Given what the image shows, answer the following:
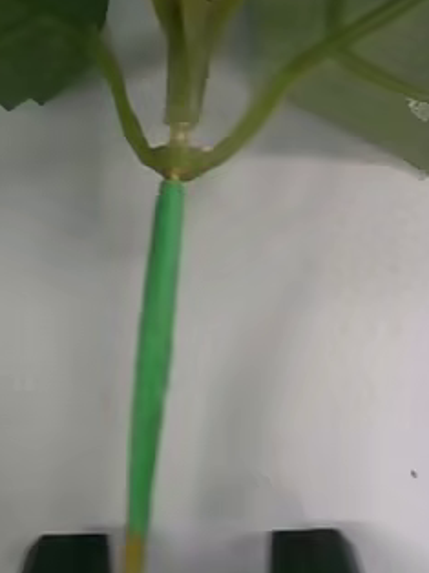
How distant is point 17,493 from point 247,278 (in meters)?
0.045

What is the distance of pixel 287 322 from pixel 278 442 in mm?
17

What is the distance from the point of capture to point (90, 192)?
0.097 metres

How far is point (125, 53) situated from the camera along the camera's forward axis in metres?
0.092

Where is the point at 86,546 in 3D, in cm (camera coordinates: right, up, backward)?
(-1.8, -3.6, -10.4)

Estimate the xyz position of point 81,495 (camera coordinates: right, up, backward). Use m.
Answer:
(-0.019, -0.029, -0.105)

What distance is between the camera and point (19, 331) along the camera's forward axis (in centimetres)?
10.1

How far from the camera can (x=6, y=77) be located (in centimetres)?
9.1

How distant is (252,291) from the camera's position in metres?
0.099

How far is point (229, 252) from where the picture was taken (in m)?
0.098

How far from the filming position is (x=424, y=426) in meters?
0.101

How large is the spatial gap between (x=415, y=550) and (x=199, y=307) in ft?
0.146

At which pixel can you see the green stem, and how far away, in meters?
[152, 343], 0.099 meters

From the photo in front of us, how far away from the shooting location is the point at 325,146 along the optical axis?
94 millimetres
